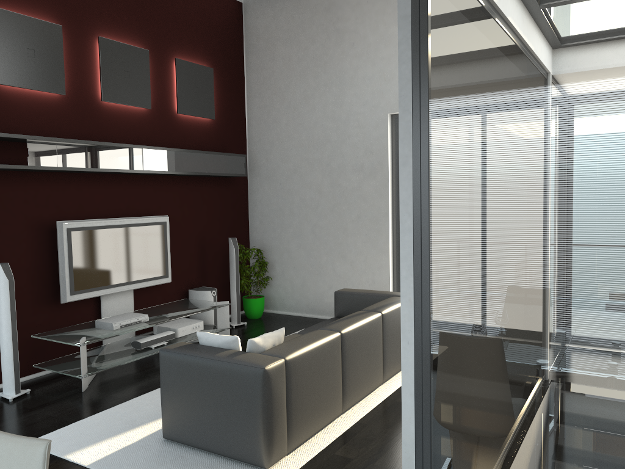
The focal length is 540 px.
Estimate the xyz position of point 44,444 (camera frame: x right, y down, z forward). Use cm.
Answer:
(-80, 63, 162)

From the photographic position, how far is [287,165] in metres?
7.62

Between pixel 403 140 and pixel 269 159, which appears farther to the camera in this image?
pixel 269 159

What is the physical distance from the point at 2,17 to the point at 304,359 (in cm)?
410

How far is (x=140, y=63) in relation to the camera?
6.20 meters

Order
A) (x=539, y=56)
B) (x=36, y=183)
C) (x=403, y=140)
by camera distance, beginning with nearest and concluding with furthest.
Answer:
(x=539, y=56), (x=403, y=140), (x=36, y=183)

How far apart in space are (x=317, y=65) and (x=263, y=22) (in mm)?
1119

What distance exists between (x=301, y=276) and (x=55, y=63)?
4.02 m

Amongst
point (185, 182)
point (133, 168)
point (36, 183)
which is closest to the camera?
point (36, 183)

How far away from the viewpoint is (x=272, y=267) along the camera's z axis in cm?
789

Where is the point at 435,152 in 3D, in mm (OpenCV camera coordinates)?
(425, -281, 1869)

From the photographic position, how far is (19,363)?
5.11 metres

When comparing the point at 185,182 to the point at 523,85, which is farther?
the point at 185,182

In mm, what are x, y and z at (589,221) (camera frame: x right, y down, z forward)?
(839, -40, 1636)

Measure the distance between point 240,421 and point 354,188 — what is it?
14.0 ft

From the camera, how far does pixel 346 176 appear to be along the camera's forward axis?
7.15 metres

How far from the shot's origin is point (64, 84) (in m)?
5.39

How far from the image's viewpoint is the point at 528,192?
1720 millimetres

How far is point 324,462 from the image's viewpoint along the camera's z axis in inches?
135

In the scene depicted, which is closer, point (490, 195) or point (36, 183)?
point (490, 195)

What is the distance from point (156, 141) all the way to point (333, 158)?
2278 millimetres

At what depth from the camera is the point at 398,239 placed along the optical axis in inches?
273

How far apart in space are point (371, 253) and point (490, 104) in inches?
210
